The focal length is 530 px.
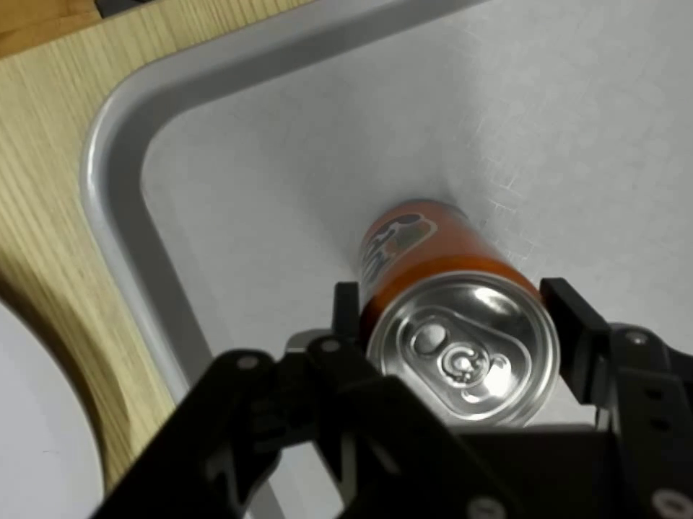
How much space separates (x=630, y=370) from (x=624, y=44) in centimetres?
17.0

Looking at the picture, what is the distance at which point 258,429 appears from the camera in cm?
11.5

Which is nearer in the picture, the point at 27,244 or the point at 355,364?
the point at 355,364

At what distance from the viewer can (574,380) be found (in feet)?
0.469

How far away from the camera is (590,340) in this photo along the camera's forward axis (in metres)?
0.132

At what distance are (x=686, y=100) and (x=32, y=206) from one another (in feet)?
0.966

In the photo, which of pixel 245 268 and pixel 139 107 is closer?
pixel 139 107

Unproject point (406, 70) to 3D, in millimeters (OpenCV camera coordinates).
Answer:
(26, -81, 226)

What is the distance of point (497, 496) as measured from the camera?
0.240ft

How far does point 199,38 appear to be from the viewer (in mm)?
226

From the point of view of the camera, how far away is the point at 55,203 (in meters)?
0.246

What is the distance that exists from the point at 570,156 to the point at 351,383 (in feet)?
0.579

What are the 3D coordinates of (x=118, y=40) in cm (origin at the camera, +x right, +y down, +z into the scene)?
(-9.7, -9.3, 22.7)

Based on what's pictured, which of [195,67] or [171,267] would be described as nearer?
[195,67]

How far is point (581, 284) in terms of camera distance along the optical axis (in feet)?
0.817

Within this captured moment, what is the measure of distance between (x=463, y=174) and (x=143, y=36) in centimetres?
15.0

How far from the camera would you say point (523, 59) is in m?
0.224
